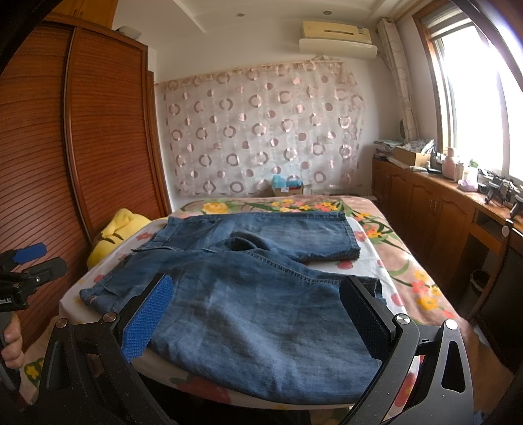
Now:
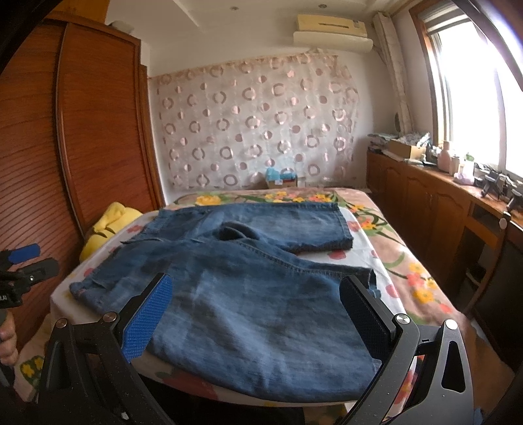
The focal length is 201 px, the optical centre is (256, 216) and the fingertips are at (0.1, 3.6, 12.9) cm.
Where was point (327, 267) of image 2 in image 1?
[335, 277]
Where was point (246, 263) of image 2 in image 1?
[259, 273]
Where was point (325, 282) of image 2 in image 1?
[333, 291]
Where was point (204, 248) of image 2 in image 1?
[217, 258]
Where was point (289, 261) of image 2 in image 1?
[299, 270]
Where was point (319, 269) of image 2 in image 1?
[328, 279]
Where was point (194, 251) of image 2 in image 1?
[206, 261]
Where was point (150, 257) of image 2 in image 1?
[162, 266]
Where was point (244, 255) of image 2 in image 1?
[256, 265]
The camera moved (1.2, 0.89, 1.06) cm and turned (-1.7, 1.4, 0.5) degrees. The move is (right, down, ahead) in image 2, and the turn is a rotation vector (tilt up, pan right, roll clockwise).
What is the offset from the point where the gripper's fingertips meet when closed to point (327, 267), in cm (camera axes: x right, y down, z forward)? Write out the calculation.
In image 1: (335, 277)
Lens distortion: small
Without the rotation = (335, 277) rotated by (1.7, -1.4, -0.5) degrees = (329, 269)
Disparity in x = 329 - 327 = 2 px, too small to triangulate
Estimated depth ≈ 29.3 cm
Right of the camera ≈ 11.1 cm
Down from the camera ≈ 8.0 cm
Offset = (right, down, depth) - fingertips = (11.1, 8.0, 29.3) - (0.1, 3.6, 12.9) = (11.0, 4.4, 16.4) cm
Between the fingers? no
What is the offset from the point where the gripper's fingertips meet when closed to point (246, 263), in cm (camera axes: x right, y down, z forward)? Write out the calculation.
In image 1: (259, 273)
Lens distortion: small
Without the rotation = (259, 273) rotated by (1.7, -1.4, -0.5) degrees = (255, 267)
Disparity in x = 255 - 246 = 9 px, too small to triangulate
Estimated depth ≈ 31.2 cm
Right of the camera ≈ -1.4 cm
Down from the camera ≈ 7.4 cm
Offset = (right, down, depth) - fingertips = (-1.4, 7.4, 31.2) - (0.1, 3.6, 12.9) = (-1.5, 3.8, 18.3) cm
Between the fingers? no
